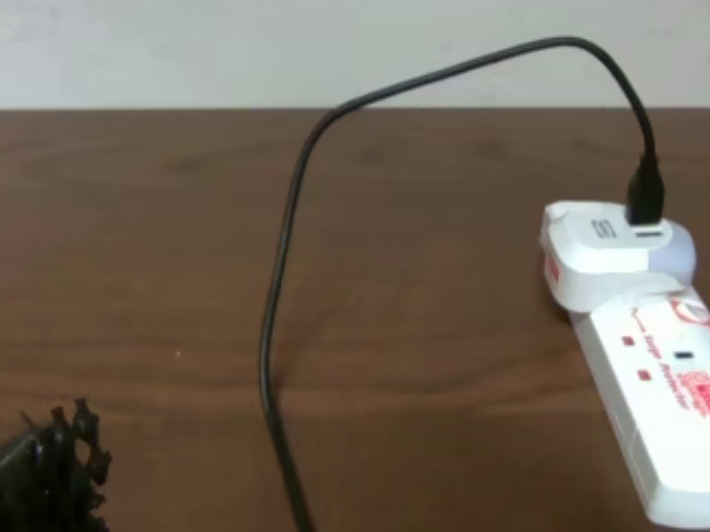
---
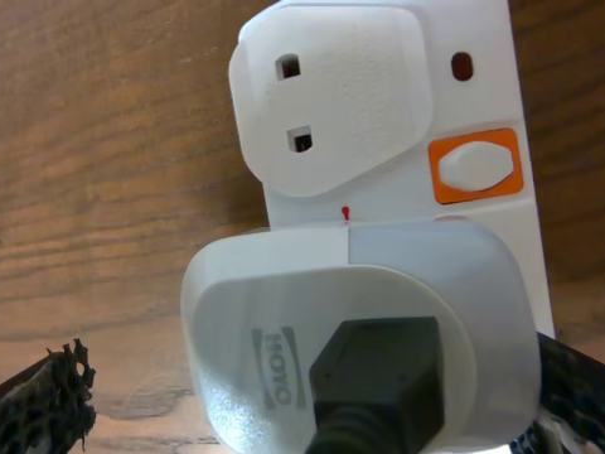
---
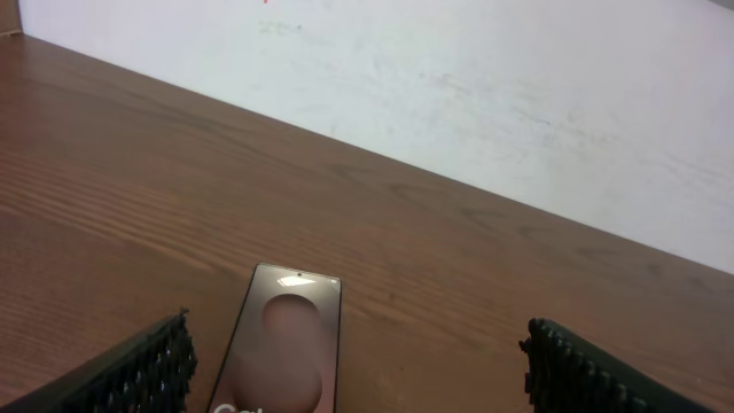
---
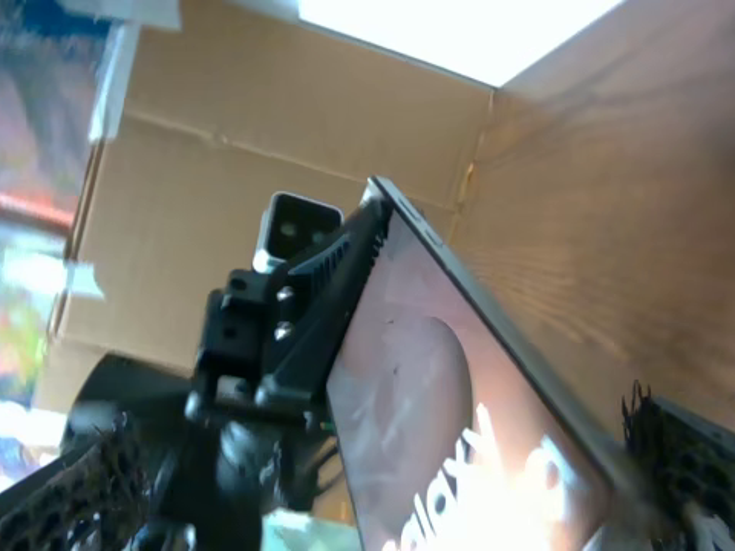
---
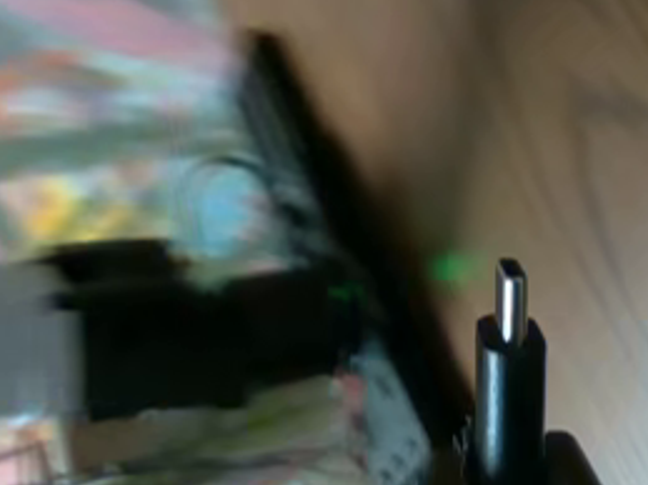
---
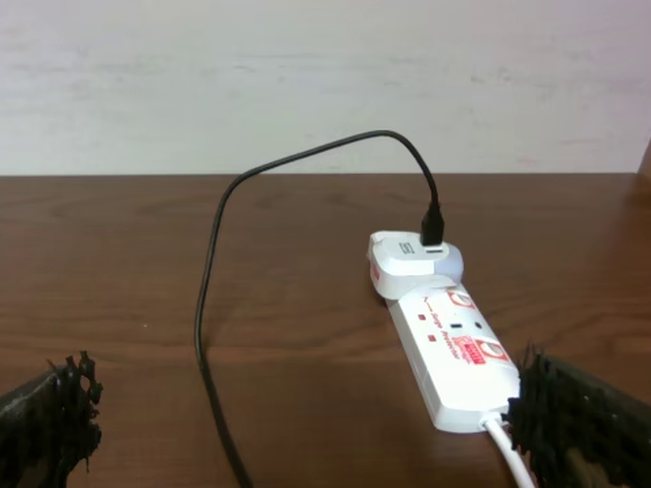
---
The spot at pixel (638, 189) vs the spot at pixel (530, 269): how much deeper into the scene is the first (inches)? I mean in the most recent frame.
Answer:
7.2
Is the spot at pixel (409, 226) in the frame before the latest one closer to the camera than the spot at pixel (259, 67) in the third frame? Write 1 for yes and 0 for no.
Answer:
1
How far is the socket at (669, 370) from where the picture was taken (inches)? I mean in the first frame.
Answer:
11.9
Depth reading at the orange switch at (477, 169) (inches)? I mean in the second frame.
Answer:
4.0
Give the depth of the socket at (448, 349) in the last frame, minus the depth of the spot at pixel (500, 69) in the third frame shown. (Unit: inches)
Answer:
-9.5
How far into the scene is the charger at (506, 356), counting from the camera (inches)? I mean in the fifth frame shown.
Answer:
3.4
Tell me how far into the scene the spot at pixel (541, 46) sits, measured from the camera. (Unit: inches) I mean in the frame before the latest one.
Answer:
12.7
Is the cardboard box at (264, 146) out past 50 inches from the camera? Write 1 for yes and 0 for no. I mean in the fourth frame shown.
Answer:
0
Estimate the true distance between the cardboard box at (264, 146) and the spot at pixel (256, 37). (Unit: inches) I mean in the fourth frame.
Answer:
6.8
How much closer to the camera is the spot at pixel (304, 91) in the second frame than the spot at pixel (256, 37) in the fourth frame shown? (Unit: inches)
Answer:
26.9
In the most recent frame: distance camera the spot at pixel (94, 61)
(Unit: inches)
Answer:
20.3
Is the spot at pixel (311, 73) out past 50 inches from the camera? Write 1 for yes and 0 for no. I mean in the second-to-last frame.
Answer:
0
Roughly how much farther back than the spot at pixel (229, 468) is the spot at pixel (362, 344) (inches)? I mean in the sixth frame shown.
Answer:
3.6
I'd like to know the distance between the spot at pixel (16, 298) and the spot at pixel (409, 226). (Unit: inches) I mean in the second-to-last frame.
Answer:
7.3
